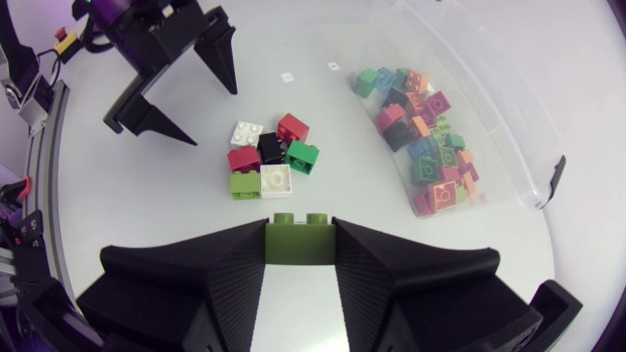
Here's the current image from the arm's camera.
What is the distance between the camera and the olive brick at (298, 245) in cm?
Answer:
9.8 centimeters
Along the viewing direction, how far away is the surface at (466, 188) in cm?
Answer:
18.5 centimeters
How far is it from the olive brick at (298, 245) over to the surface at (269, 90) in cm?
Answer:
26.3 centimeters
